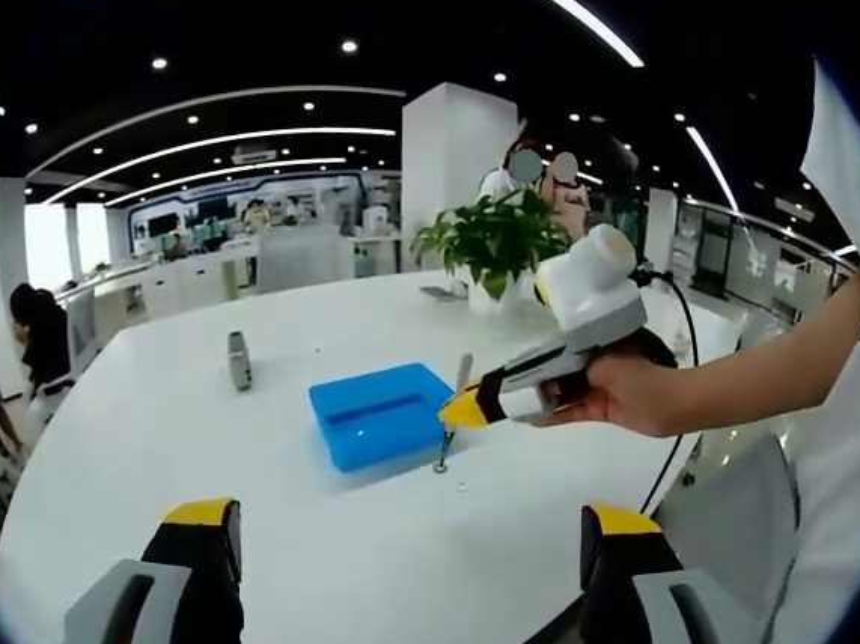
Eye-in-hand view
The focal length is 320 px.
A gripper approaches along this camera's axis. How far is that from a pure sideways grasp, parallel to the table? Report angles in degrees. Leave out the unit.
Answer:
21
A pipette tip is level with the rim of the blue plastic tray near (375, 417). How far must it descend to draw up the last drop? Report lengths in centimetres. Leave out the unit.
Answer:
4.8
